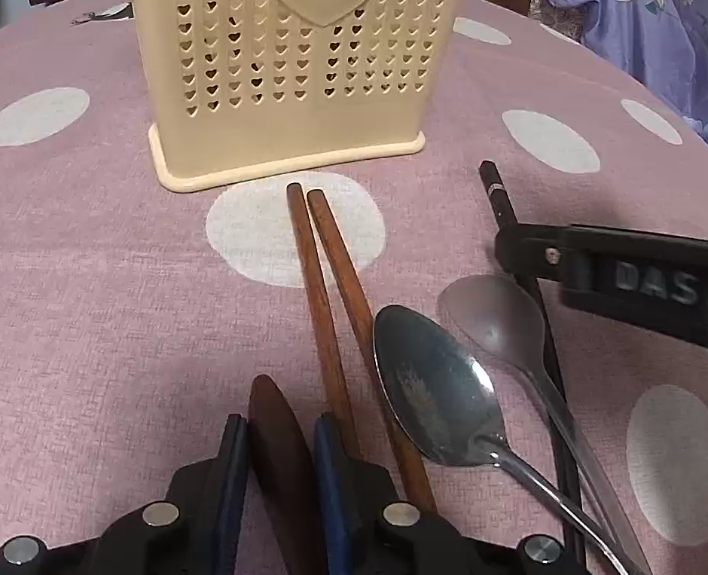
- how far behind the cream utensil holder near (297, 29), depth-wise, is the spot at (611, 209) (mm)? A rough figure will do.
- Approximately 81 millimeters
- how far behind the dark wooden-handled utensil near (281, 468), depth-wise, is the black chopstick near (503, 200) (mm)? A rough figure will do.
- Approximately 97 millimeters
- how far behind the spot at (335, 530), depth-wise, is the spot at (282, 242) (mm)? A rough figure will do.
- Approximately 99 millimeters
